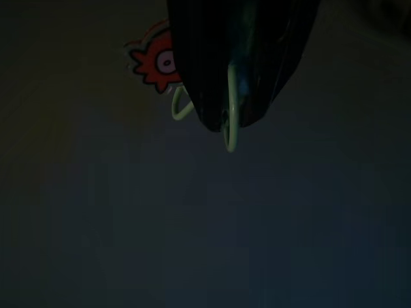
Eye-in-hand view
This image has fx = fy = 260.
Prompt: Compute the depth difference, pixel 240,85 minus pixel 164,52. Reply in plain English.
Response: About -3.7 cm.

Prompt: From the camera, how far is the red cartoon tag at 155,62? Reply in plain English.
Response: Approximately 10.2 cm.

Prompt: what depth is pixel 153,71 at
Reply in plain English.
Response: Somewhere near 10.3 cm.

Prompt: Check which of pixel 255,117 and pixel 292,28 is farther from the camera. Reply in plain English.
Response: Pixel 255,117, it's more distant.

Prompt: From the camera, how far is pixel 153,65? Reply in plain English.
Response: The camera is 10.2 cm from pixel 153,65.

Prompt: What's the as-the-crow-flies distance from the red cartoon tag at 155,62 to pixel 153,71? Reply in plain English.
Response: About 0.3 cm apart.

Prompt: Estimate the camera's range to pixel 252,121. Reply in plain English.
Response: Estimated at 8.7 cm.

